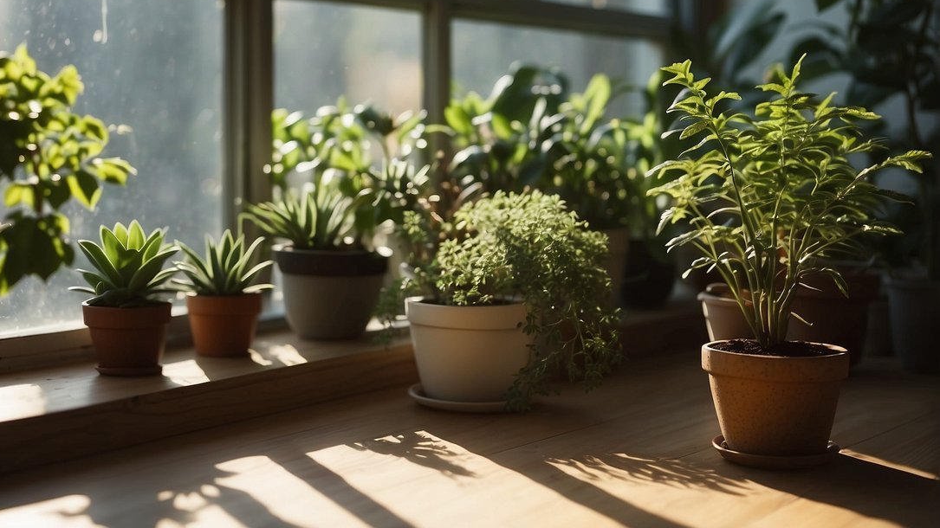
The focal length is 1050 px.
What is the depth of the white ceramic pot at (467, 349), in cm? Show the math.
Opposite edges: (412, 349), (529, 349)
True span: about 27.3 cm
Apparent span = 529 - 412 = 117 px
Depth = focal length * true span / apparent span = 1050 * 27.3 / 117 = 245.0 cm
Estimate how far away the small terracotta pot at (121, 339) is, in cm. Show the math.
Opposite edges: (83, 318), (170, 318)
True span: about 19.6 cm
Apparent span = 170 - 83 = 87 px
Depth = focal length * true span / apparent span = 1050 * 19.6 / 87 = 236.6 cm
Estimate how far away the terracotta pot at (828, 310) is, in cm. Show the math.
Opposite edges: (875, 273), (851, 366)
True span: about 26.0 cm
Apparent span = sqrt((875 - 851)^2 + (366 - 273)^2) = 96 px
Depth = focal length * true span / apparent span = 1050 * 26.0 / 96 = 284.4 cm
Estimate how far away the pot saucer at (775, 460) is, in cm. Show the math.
Opposite edges: (712, 445), (840, 452)
True span: about 25.3 cm
Apparent span = sqrt((840 - 712)^2 + (452 - 445)^2) = 128 px
Depth = focal length * true span / apparent span = 1050 * 25.3 / 128 = 207.5 cm
